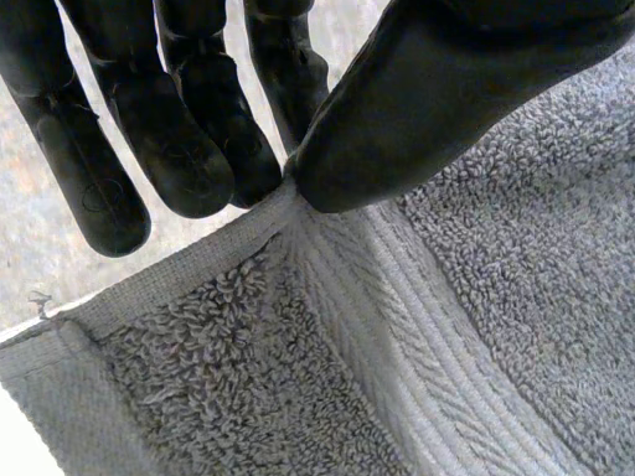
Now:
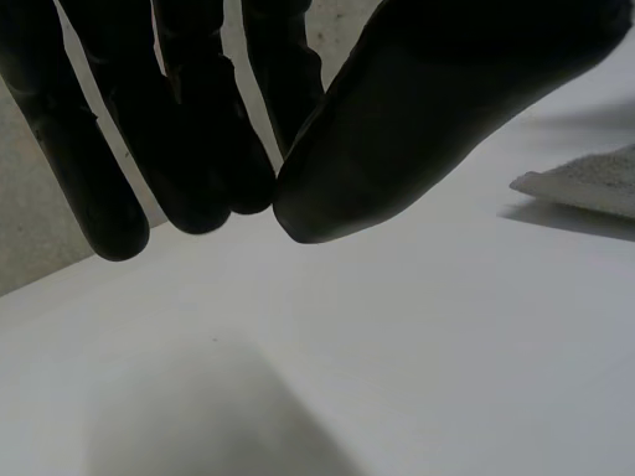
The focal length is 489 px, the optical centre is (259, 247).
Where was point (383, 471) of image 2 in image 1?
out of view
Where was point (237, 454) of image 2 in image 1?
out of view
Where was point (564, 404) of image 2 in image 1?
out of view
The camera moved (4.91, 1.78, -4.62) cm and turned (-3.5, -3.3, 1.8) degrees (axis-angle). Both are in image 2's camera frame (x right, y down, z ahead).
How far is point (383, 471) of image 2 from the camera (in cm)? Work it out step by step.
Same point in image 1: out of view, so can't triangulate
Depth by eye: about 17.8 cm
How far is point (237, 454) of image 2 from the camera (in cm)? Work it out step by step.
Same point in image 1: out of view, so can't triangulate
Depth by eye: about 21.0 cm
